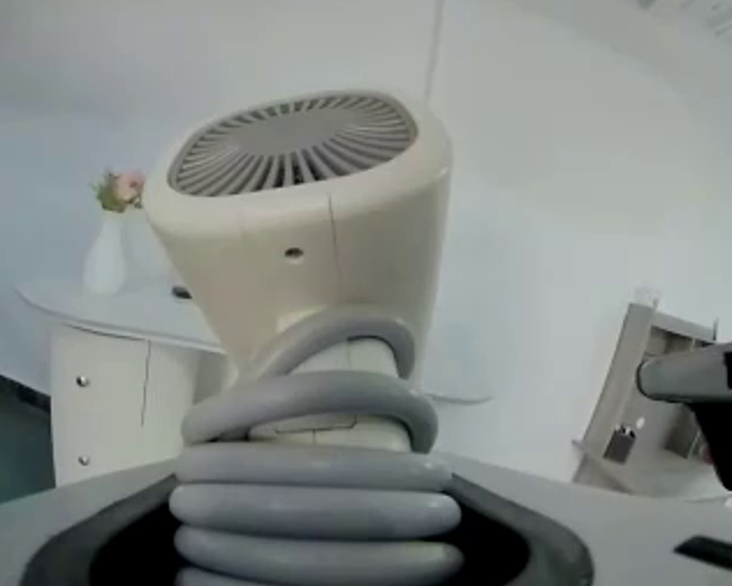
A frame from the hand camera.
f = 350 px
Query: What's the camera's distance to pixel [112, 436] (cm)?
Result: Approx. 63.2cm
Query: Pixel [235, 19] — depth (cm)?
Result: Approx. 99.0cm
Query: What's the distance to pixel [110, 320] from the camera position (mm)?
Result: Approx. 544mm
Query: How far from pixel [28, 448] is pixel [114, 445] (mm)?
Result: Approx. 791mm
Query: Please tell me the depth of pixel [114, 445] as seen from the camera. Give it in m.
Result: Approx. 0.637m
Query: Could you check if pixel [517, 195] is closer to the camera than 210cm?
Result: Yes
